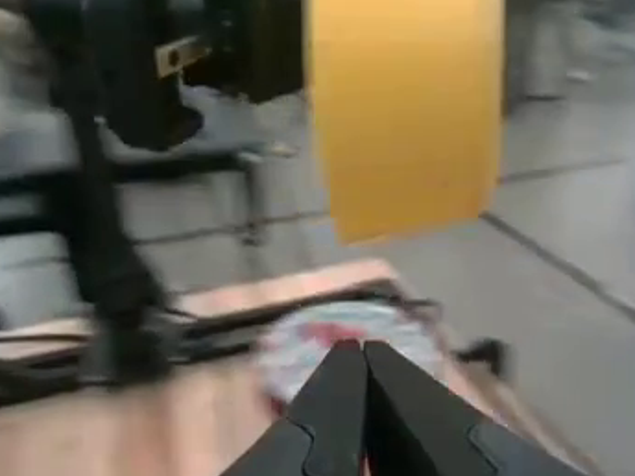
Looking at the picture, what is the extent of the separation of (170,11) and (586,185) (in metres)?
3.722

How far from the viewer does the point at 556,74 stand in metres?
5.000

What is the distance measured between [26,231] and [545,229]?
2.581 meters

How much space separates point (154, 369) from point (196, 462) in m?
0.162

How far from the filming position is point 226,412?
2.247 ft

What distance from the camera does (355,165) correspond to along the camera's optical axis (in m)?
0.174

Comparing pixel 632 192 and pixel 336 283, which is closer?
pixel 336 283

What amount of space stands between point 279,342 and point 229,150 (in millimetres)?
793

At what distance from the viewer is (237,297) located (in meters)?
0.892

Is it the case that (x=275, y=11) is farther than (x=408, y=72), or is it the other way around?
(x=275, y=11)

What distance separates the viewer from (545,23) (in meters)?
4.797

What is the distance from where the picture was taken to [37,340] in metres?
0.811

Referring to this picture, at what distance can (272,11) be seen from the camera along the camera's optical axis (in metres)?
0.248

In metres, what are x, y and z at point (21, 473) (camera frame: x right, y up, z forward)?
(-0.313, -0.248, 0.612)

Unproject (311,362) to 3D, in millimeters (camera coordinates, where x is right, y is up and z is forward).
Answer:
(-5, -91, 433)

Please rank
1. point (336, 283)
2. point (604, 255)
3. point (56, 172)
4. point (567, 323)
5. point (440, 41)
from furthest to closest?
point (604, 255), point (567, 323), point (56, 172), point (336, 283), point (440, 41)

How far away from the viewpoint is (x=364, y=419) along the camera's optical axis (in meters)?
0.076

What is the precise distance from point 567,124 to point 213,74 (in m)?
4.762

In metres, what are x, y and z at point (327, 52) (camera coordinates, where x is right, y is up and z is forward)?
(0.003, 0.050, 0.163)

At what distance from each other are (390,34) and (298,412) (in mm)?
116

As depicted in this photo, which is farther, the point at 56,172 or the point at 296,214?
the point at 296,214

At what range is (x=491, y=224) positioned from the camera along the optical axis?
10.408ft

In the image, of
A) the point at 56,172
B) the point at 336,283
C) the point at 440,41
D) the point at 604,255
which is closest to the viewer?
the point at 440,41
